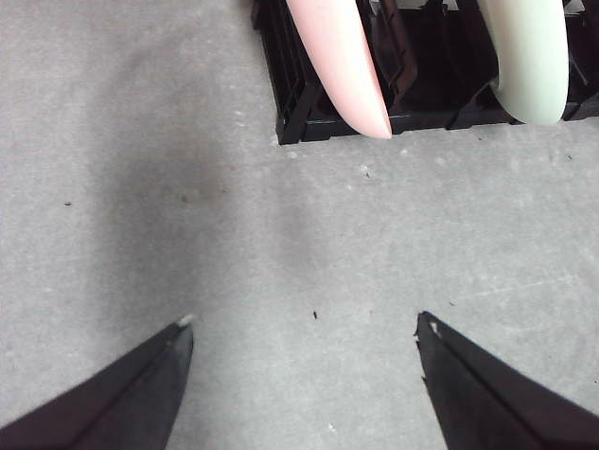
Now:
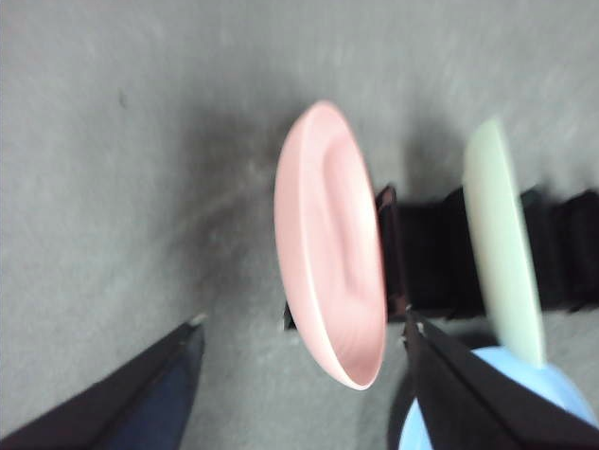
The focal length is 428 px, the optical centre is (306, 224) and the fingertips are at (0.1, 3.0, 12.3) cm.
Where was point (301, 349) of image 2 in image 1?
[300, 163]
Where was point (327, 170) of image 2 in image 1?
out of view
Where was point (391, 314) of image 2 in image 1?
[392, 107]
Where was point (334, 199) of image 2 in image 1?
out of view
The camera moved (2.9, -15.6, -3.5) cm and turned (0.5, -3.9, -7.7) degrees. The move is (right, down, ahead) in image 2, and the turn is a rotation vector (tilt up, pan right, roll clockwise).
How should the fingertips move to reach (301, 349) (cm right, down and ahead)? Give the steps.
Match in image 1: (300, 163)
Lens distortion: small
Corrected for the turn = (300, 163) rotated by (-0.5, 3.9, 7.7) degrees = (337, 168)
Shift in y = 168 − 349 = -181 px
Pixels from centre = 168 − 224 = -56 px
Depth = (focal length × move down − pixels from centre × move ahead) ÷ shift = (428 × (-15.6) − (-56) × (-3.5)) ÷ (-181) = (-6676.8 − 196) ÷ (-181) = -6872.8 ÷ (-181) = 38.0 cm
Right of the camera = (x − centre x) × depth ÷ focal length = (301 − 306) × 38.0 ÷ 428 = -0.4 cm
Down from the camera = (y − centre y) × depth ÷ focal length = (349 − 224) × 38.0 ÷ 428 = 11.1 cm
From the fingertips = (right, down, depth) − fingertips = (-0.4, 11.1, 38.0) − (0.1, 3.0, 12.3) = (-0.5, 8.1, 25.7) cm
Is that point where the fingertips would close? no
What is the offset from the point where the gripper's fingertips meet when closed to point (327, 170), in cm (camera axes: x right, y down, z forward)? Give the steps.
Match in image 1: out of view, so can't triangulate
Depth by eye ≈ 37.2 cm
Right of the camera = (x − centre x) × depth ÷ focal length = (327 − 306) × 37.2 ÷ 428 = 1.8 cm
Down from the camera = (y − centre y) × depth ÷ focal length = (170 − 224) × 37.2 ÷ 428 = -4.7 cm
From the fingertips = (right, down, depth) − fingertips = (1.8, -4.7, 37.2) − (0.1, 3.0, 12.3) = (1.7, -7.7, 24.9) cm
Is that point where the fingertips would close? no
